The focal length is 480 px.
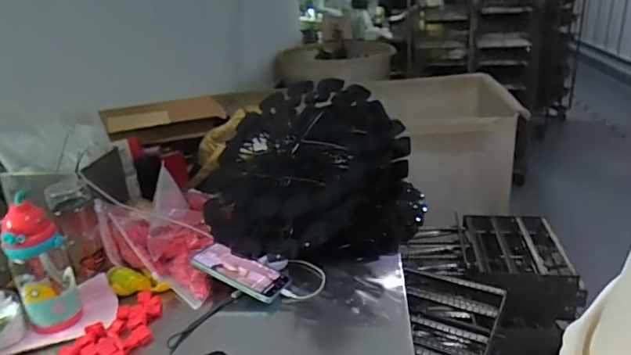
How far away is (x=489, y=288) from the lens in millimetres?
1001

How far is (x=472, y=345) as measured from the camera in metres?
0.90

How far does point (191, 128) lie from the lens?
1.18m

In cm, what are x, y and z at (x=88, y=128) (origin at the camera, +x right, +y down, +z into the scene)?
(-42.7, -9.2, 90.4)

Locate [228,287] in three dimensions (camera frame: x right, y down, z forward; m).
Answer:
(-0.141, 0.178, 0.781)

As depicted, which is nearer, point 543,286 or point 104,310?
point 104,310

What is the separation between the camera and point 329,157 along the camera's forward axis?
2.949ft

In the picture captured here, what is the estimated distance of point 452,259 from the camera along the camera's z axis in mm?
1423

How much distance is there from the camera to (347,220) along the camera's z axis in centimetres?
86.6

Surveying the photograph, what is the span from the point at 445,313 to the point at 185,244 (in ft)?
1.76

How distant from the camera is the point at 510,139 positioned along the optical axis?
1.68 m

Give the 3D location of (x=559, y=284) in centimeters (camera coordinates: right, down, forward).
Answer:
(64.3, 28.2, 127.1)

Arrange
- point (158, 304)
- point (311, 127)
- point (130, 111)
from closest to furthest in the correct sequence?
point (158, 304) → point (311, 127) → point (130, 111)

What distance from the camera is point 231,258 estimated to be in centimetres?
81.3

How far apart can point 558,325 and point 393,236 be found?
2.086ft

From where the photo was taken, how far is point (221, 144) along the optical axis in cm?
115.4

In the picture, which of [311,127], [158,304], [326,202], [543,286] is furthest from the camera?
[543,286]

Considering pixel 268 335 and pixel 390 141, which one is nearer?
pixel 390 141

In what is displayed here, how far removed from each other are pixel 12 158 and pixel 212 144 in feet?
1.31

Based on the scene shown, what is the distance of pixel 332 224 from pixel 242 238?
178 millimetres

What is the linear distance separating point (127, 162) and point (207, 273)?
0.36 meters

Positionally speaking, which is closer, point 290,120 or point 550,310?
point 290,120

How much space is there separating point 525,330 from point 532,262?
23.4cm
